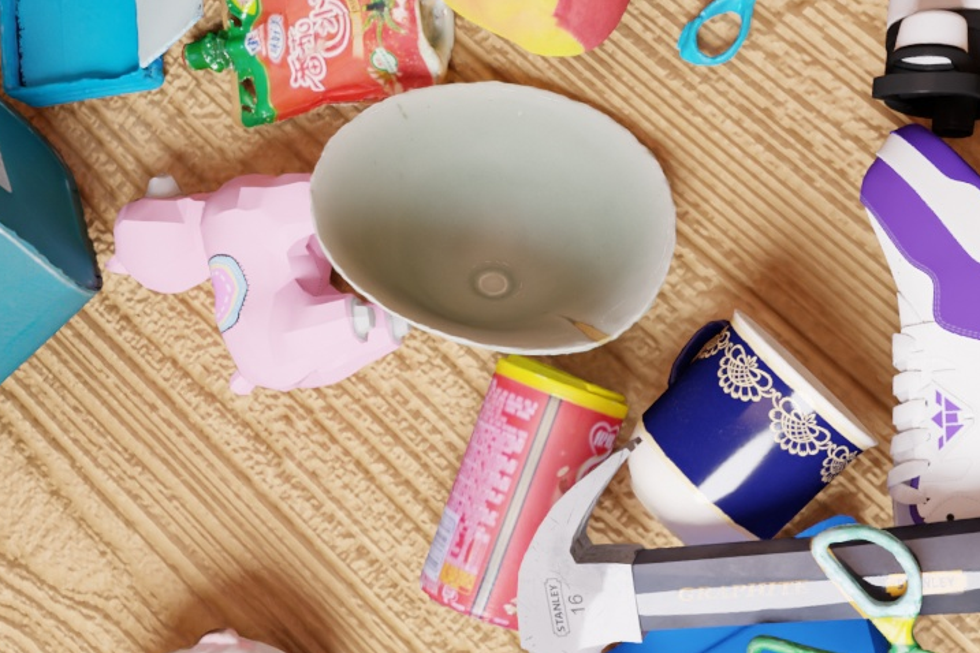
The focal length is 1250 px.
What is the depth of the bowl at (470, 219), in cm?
60.3
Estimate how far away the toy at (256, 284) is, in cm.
65.0
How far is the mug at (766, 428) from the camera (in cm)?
57.6
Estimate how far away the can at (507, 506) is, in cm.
60.6
